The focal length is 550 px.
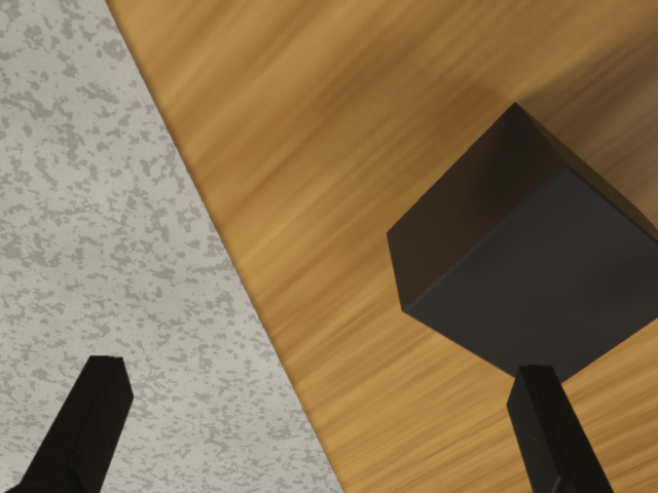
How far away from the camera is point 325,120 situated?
17.6 cm

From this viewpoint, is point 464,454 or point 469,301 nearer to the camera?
point 469,301

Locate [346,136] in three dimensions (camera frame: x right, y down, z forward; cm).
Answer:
(0.6, -3.6, 18.0)

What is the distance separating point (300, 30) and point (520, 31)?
65mm

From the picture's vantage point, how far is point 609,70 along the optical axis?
169 millimetres

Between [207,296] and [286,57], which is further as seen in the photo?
[207,296]

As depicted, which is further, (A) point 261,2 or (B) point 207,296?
(B) point 207,296

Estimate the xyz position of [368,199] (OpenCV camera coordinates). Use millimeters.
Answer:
(14, -17, 194)

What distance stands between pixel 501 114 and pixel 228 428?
0.189 meters

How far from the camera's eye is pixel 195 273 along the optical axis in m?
0.210

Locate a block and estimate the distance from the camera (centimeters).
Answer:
(526, 254), 15.4 centimeters

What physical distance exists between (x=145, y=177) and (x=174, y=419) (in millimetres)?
130

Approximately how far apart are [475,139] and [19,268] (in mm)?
173

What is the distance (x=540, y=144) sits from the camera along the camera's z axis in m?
0.151

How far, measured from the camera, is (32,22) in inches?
6.14

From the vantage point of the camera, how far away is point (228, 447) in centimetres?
27.3

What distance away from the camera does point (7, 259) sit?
0.668 ft

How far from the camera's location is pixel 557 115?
17.7cm
